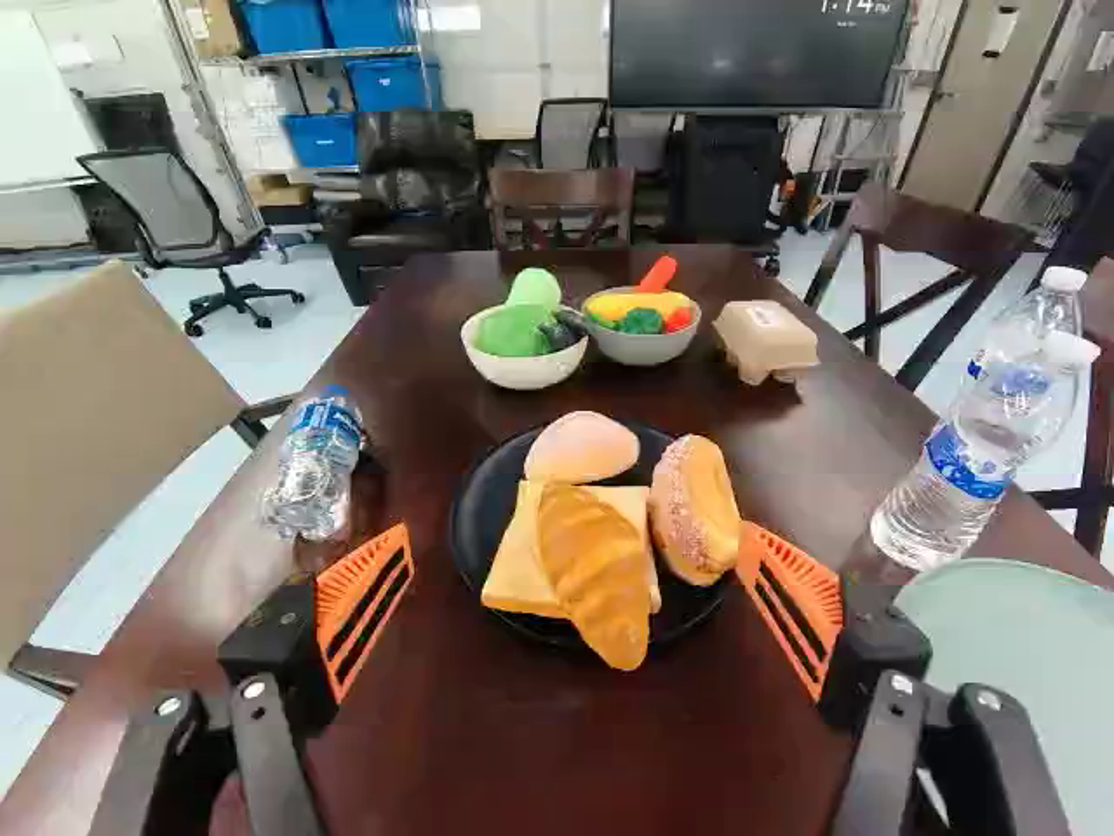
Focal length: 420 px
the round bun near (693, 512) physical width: 6.6 centimetres.
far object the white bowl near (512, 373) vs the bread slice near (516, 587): The white bowl.
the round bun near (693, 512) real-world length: 11.9 centimetres.
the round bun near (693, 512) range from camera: 30.8 centimetres.
